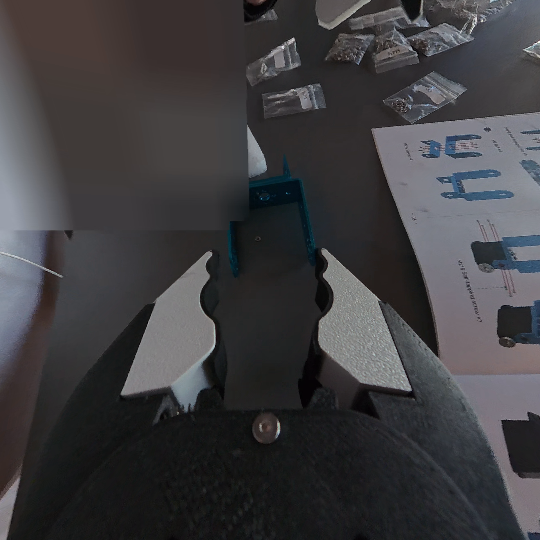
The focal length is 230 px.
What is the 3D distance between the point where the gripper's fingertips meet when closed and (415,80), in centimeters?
24.4

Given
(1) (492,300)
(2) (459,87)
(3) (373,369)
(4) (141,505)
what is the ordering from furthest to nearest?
(2) (459,87) → (1) (492,300) → (3) (373,369) → (4) (141,505)

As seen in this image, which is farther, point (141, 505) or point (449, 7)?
point (449, 7)

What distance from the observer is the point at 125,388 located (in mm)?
62

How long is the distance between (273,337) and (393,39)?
333 mm

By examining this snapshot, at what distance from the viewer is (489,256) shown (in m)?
0.14

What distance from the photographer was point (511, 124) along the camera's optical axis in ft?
0.64

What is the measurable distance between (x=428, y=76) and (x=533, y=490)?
0.32m

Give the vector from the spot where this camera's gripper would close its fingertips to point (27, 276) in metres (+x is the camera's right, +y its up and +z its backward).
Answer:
(-0.191, -0.018, -0.026)

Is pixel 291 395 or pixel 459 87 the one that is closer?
pixel 291 395

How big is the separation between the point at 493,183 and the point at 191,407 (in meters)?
0.24

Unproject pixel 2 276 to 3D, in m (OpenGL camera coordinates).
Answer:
(-0.198, -0.005, -0.168)

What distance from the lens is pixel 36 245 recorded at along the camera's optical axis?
191 millimetres

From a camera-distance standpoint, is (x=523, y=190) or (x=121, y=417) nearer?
(x=121, y=417)

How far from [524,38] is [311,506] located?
43.2 cm

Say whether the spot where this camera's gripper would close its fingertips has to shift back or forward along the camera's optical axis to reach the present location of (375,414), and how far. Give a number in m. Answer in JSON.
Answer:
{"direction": "back", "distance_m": 0.097}

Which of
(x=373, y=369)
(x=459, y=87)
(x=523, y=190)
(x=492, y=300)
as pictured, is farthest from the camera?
(x=459, y=87)

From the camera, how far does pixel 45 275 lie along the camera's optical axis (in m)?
0.19

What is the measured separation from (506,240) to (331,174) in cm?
12.8

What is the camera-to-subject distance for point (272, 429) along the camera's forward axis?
0.05 m

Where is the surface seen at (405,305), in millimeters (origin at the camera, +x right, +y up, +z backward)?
(88, -23, -147)

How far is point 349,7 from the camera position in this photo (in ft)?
0.53

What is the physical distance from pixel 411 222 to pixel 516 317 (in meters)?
0.08

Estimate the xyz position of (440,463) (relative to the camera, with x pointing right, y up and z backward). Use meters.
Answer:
(0.036, -0.041, -0.048)

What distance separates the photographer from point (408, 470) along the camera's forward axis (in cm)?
4.4

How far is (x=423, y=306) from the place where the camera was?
0.479 feet

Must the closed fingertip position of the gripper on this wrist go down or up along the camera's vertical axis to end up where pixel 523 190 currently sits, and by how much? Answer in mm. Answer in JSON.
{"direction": "up", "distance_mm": 45}
